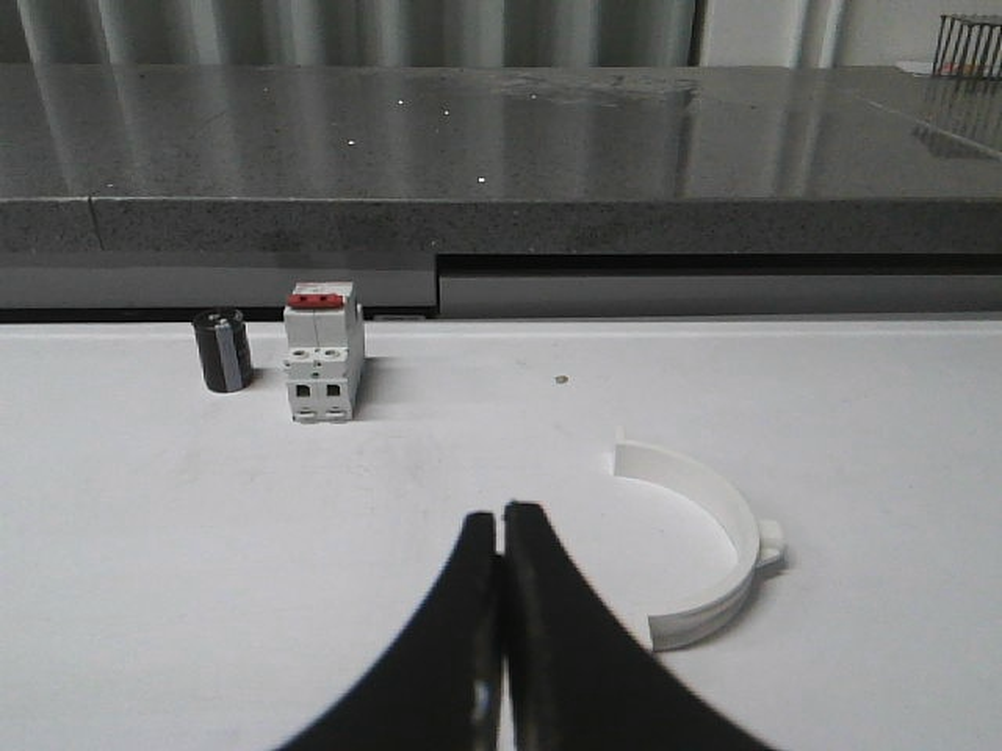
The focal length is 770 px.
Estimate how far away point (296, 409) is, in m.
0.454
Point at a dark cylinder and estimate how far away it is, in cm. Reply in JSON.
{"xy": [221, 332], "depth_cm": 47.6}
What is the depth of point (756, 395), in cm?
48.7
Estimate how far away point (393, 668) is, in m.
0.073
